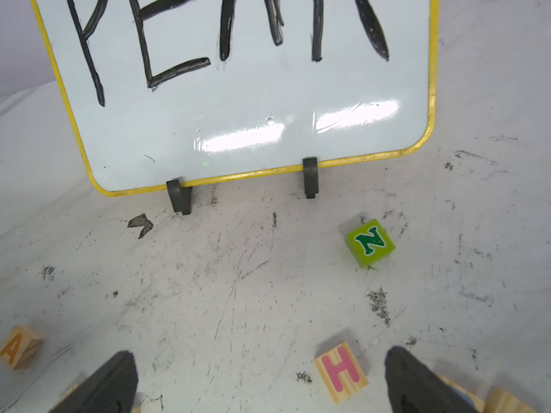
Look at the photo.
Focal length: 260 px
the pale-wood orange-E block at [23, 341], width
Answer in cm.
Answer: 3.4 centimeters.
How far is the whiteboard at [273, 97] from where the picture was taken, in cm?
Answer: 24.0 centimeters.
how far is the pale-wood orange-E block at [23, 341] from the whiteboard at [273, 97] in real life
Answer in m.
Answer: 0.335 meters.
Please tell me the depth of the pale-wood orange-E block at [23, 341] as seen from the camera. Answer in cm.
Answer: 26.6 centimeters.
